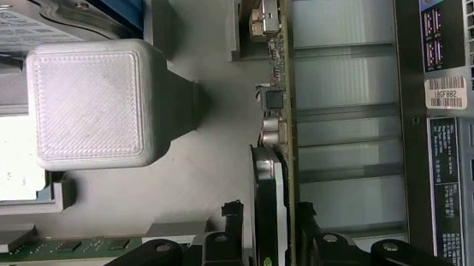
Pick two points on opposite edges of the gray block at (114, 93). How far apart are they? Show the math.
Actual size ≈ 2.8 cm
Opposite edges: (112, 41), (119, 168)
Apparent size = √((119 - 112)² + (168 - 41)²) = 127 px
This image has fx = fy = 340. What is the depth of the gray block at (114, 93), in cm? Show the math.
Distance from the camera = focal length × actual size / apparent size = 340 × 2.8 / 127 = 7.5 cm
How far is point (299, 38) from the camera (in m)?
0.219
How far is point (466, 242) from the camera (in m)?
0.205
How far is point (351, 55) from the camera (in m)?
0.220
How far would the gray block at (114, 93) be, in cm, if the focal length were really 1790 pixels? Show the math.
Distance from the camera = focal length × actual size / apparent size = 1790 × 2.8 / 127 = 39.5 cm
